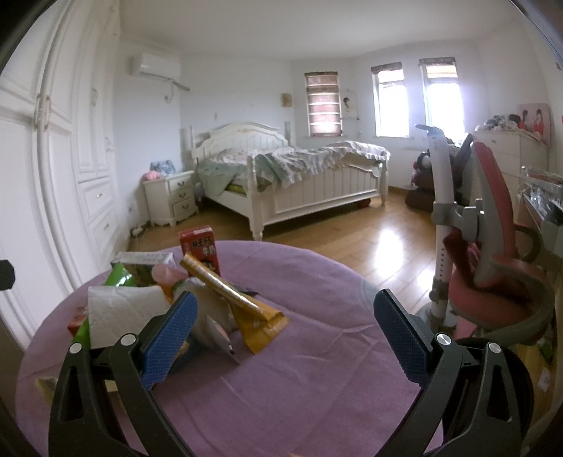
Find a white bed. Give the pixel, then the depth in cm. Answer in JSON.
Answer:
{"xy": [299, 175], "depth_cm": 168.9}

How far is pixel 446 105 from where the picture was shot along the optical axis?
2067mm

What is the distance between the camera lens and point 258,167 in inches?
60.66

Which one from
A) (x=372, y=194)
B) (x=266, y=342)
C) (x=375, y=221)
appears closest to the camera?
(x=266, y=342)

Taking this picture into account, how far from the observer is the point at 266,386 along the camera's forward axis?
0.146 m

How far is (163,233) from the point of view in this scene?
215.0 cm

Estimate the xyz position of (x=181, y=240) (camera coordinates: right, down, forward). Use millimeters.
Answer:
(-119, 6, 236)

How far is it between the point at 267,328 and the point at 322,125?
173.24 inches

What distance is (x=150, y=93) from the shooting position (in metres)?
2.065

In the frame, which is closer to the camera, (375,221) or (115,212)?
(115,212)

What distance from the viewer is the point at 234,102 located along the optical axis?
3129 millimetres

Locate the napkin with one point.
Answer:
[123, 312]

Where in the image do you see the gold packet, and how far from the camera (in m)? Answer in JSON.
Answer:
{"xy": [239, 306], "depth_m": 0.196}

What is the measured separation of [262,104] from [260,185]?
271.7 centimetres

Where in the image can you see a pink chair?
(493,253)

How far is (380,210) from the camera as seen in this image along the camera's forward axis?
2400 millimetres

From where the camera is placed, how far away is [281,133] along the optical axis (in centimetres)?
378.1

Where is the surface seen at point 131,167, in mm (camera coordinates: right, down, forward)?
(-1822, -831, 2066)

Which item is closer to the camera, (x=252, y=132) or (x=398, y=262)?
(x=398, y=262)

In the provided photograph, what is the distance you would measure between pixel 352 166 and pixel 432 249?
3.793 feet

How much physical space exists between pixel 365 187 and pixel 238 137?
2.228 m
